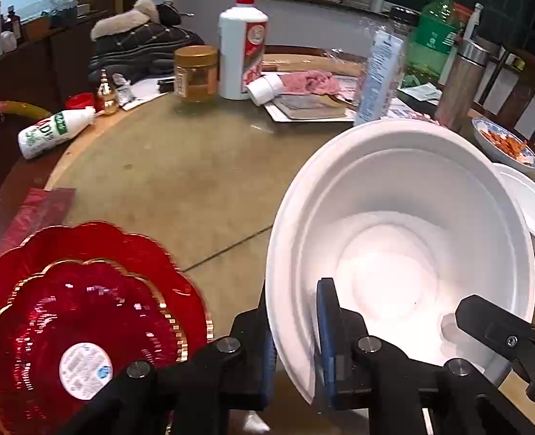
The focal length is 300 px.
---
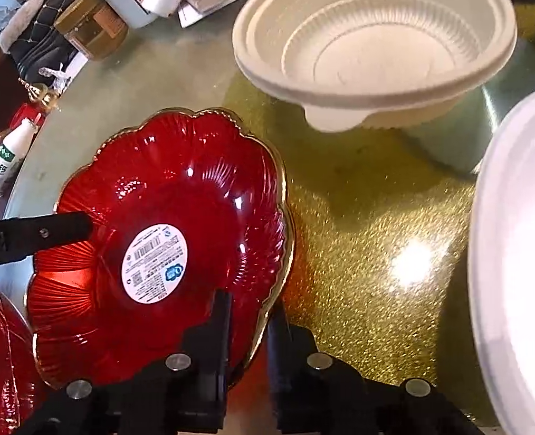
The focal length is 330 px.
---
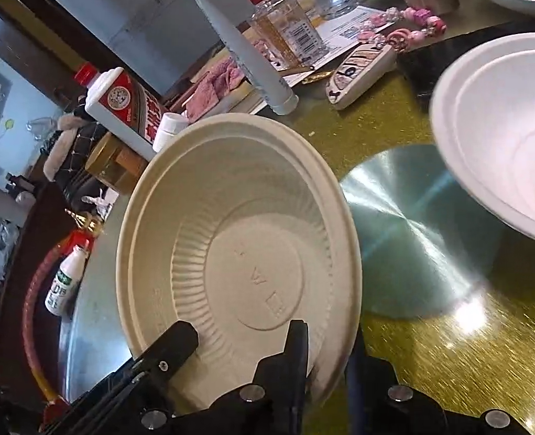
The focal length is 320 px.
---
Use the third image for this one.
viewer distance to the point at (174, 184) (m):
0.179
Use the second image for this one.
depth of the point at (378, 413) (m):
0.066
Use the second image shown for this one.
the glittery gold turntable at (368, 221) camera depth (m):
0.144
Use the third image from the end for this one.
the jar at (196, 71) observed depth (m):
0.408
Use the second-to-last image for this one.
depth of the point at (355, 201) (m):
0.151
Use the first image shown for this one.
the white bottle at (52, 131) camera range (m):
0.366
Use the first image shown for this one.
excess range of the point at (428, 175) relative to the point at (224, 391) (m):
0.064
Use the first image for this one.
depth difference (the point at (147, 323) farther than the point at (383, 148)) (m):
0.061
